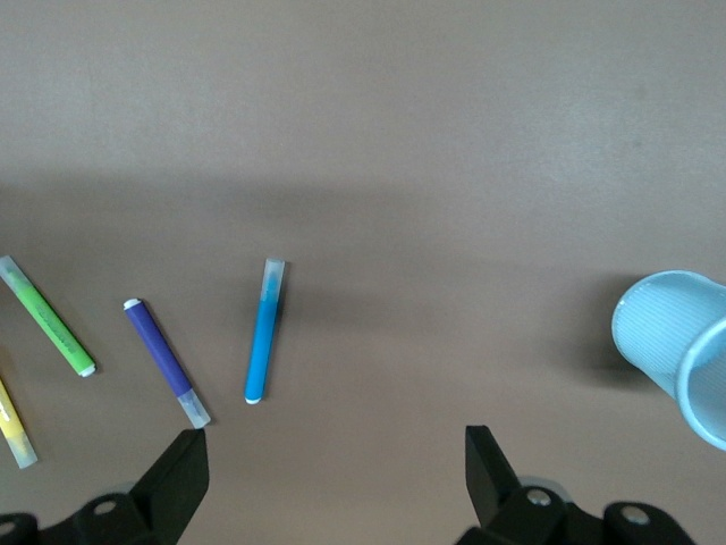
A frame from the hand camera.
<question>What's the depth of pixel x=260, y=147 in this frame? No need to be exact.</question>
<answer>35 centimeters</answer>
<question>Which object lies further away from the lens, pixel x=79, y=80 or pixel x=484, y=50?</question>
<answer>Pixel x=79, y=80</answer>
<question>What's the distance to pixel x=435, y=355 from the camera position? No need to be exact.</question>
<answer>36 centimeters</answer>
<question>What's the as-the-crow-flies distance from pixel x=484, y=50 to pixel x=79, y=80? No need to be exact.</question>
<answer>32 centimeters</answer>
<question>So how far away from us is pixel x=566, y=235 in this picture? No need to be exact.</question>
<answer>33 centimeters</answer>
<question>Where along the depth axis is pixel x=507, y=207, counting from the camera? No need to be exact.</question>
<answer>33 centimeters</answer>
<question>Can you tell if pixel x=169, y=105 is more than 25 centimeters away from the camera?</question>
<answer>Yes</answer>
